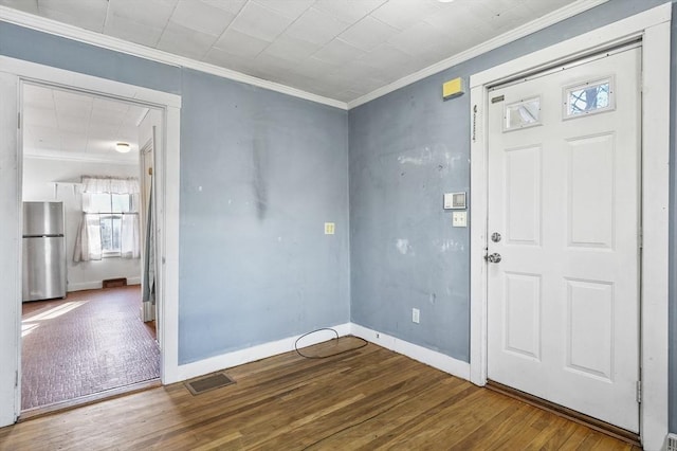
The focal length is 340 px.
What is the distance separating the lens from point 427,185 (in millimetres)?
2963

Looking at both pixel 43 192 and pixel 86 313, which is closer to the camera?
pixel 86 313

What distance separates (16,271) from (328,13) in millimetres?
2537

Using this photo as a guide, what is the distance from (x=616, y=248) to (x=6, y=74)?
379 cm

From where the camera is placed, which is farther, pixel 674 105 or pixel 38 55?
pixel 38 55

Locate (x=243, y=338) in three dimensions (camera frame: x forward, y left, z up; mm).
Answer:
(3059, 848, -1009)

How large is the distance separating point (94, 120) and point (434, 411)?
4807mm

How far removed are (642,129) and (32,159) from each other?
8.46m

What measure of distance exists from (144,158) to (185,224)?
2.29m

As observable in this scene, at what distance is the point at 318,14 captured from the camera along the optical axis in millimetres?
2145

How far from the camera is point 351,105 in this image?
12.3 ft

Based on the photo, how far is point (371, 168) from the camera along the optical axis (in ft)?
11.5

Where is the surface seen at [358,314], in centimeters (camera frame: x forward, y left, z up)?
(373, -21, -98)

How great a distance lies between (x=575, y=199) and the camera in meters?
2.13

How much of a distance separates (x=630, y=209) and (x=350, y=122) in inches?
103

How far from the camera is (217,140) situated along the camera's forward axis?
2918 millimetres

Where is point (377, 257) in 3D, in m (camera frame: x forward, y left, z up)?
(3.49, -0.39, -0.33)

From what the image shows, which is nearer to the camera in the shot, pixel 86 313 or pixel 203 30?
pixel 203 30

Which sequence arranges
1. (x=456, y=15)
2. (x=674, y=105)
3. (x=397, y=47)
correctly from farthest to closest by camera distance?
(x=397, y=47)
(x=456, y=15)
(x=674, y=105)

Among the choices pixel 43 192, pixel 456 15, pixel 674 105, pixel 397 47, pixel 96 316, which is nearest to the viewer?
pixel 674 105

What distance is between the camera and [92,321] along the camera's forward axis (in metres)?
4.50

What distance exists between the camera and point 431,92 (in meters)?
2.92

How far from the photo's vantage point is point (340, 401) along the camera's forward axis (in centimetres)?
236
